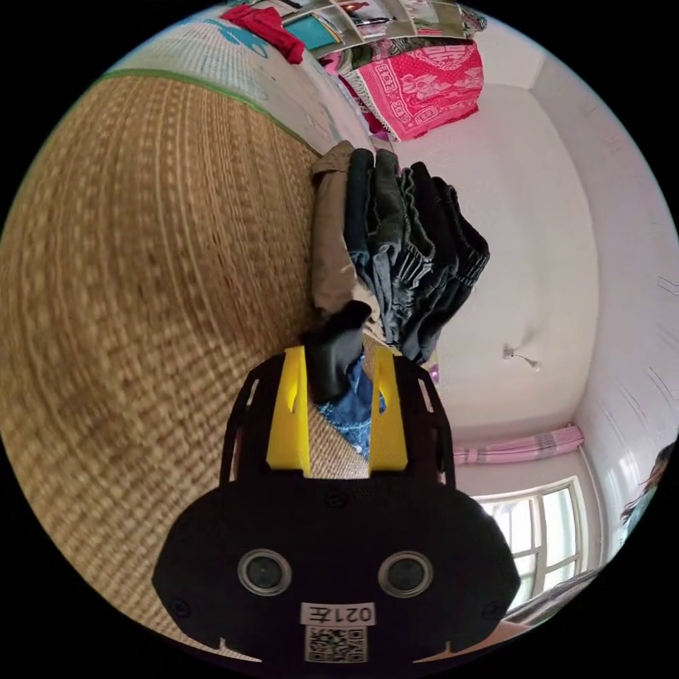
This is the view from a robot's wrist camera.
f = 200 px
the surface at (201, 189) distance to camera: 4.2 in
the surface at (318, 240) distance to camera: 9.3 in
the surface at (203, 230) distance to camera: 4.6 in
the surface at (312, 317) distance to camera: 9.7 in
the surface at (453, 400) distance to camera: 86.6 in
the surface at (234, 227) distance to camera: 5.6 in
